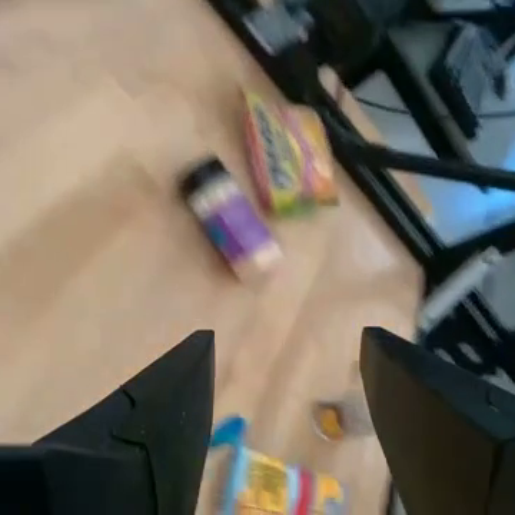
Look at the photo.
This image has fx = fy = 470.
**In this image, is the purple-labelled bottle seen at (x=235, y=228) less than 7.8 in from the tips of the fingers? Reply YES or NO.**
NO

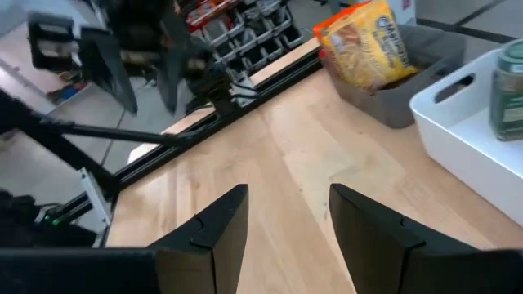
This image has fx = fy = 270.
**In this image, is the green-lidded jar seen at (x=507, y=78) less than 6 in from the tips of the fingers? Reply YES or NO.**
NO

